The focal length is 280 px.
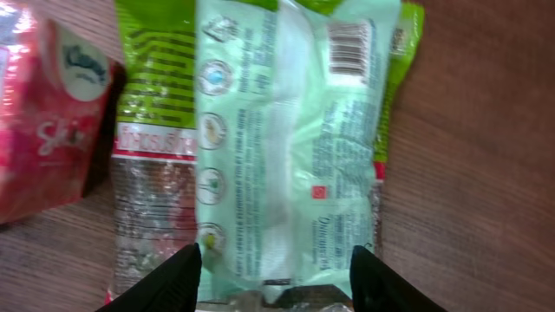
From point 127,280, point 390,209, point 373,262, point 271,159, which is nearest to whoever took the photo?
point 373,262

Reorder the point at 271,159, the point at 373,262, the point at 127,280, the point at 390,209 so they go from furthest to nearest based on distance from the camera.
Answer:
1. the point at 390,209
2. the point at 127,280
3. the point at 271,159
4. the point at 373,262

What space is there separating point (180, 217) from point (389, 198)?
11.1cm

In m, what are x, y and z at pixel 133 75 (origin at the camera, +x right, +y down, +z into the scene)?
(-0.061, -0.034, 0.121)

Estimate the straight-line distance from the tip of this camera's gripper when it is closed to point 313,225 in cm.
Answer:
1.9

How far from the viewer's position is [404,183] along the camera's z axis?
15.8 cm

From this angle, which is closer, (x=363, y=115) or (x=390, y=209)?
(x=363, y=115)

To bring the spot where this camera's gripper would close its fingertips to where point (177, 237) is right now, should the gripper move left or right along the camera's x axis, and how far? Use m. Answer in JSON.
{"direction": "left", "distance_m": 0.042}

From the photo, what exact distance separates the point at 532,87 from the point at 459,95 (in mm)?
47

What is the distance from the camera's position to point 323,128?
0.339 ft

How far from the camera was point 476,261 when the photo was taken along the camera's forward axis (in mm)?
163

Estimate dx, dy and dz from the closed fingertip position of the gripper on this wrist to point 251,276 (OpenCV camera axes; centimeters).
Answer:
(-0.8, 0.9, 0.6)

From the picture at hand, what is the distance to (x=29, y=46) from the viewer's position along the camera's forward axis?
0.299ft

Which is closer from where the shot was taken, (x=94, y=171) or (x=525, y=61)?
(x=94, y=171)

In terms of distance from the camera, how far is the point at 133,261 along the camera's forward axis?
0.404ft

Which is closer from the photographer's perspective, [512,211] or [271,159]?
[271,159]

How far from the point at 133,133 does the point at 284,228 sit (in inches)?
2.86

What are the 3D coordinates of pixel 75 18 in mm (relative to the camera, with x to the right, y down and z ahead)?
(-100, -69, 140)

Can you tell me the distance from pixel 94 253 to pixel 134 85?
3.54 inches

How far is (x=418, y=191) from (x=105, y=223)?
0.170m

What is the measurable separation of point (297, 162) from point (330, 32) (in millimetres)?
51

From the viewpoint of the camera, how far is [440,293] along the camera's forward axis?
162mm

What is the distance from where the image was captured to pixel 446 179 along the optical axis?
0.161 metres

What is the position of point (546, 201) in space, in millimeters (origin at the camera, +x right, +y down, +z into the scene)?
(163, 28, 167)

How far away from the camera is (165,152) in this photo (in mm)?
120

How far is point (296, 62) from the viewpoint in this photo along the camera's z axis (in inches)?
3.81

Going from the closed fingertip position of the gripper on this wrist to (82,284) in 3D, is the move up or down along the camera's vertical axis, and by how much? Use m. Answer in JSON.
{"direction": "down", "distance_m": 0.032}
